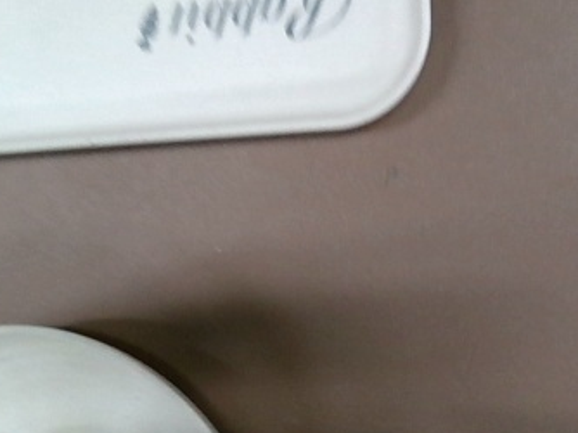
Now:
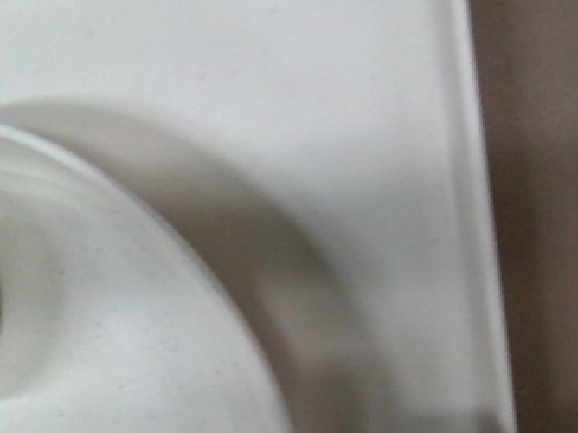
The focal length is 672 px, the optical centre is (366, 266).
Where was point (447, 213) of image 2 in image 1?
out of view
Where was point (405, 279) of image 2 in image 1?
out of view
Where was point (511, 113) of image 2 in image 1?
out of view
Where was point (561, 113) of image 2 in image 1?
out of view
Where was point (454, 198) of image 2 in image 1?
out of view
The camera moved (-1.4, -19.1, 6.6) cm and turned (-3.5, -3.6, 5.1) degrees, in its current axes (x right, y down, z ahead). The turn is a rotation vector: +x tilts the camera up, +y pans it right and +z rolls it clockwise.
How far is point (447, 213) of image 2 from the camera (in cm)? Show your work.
Match in image 1: out of view, so can't triangulate
Estimated depth ~ 14.9 cm
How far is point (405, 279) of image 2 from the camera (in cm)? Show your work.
Match in image 1: out of view, so can't triangulate
Estimated depth ~ 15.4 cm
